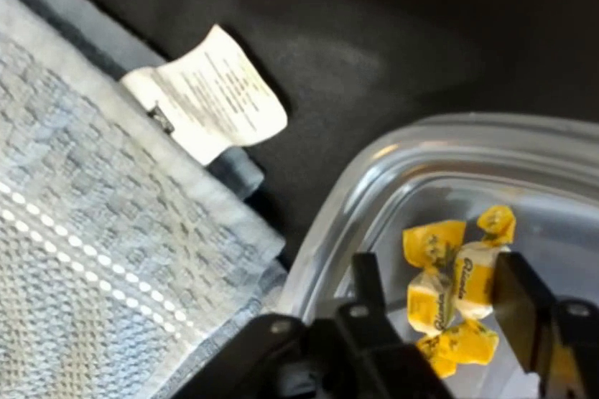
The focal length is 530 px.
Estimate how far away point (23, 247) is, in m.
0.183
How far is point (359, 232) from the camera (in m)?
0.165
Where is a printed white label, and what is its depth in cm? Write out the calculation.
Pixel: (215, 97)
Edges: (171, 126), (253, 65)
Size in pixels = √((253 − 171)² + (126 − 65)²) = 102 px
True size ≈ 3.1 cm
Distance from the camera = focal length × true size / size in pixels = 530 × 3.1 / 102 = 16.1 cm
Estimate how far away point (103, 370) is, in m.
0.201
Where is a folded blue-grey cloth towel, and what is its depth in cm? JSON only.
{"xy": [28, 269], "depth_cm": 18.6}
